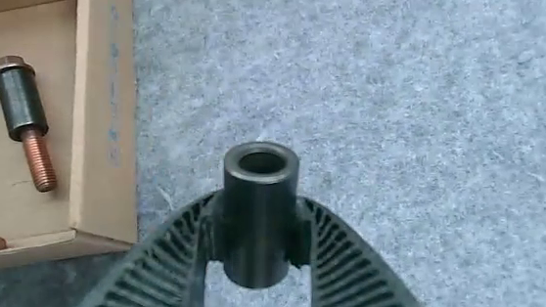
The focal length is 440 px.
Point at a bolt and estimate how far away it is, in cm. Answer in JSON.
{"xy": [12, 76], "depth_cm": 22.5}
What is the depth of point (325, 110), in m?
0.23
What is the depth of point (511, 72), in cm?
22.5
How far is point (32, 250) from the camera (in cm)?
16.9
